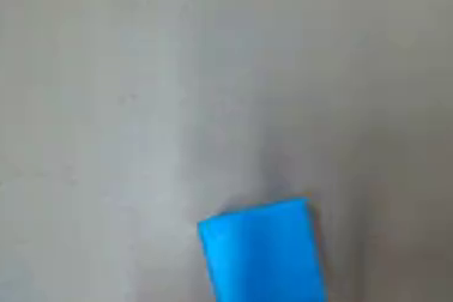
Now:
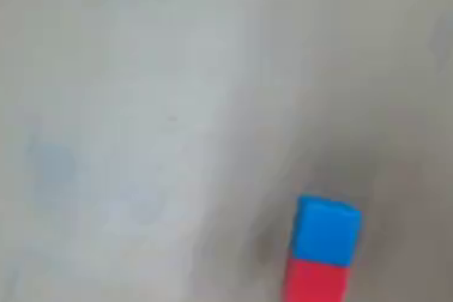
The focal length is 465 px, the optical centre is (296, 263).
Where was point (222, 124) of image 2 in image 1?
[66, 141]
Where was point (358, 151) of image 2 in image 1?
[294, 92]
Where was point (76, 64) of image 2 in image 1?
out of view
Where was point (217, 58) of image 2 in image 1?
[15, 45]
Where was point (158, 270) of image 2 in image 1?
out of view
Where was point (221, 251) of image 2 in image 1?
out of view
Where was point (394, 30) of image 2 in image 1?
out of view
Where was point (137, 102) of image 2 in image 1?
out of view
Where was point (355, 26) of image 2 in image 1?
out of view
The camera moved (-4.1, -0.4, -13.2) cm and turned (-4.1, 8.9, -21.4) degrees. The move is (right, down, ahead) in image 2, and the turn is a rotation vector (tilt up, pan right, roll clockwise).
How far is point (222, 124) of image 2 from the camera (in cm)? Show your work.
Same point in image 1: (66, 141)
Lens distortion: small
Without the rotation = (66, 141) rotated by (4.1, -8.9, 21.4) degrees = (38, -7)
Shift in x = 38 - 222 = -184 px
Pixels from centre = 38 - 296 = -258 px
Depth = (focal length × move right - pixels from centre × move ahead) / shift = (465 × (-4.1) - (-258) × (-13.2)) / (-184) = (-1906.5 - 3405.6) / (-184) = -5312.1 / (-184) = 28.9 cm
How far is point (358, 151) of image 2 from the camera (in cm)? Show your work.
Same point in image 1: (294, 92)
Lens distortion: small
Without the rotation = (294, 92) rotated by (4.1, -8.9, 21.4) degrees = (293, 51)
Shift in y = 51 - 151 = -100 px
Pixels from centre = 51 - 263 = -212 px
Depth = (focal length × move down - pixels from centre × move ahead) / shift = (465 × (-0.4) - (-212) × (-13.2)) / (-100) = (-186 - 2798.4) / (-100) = -2984.4 / (-100) = 29.8 cm
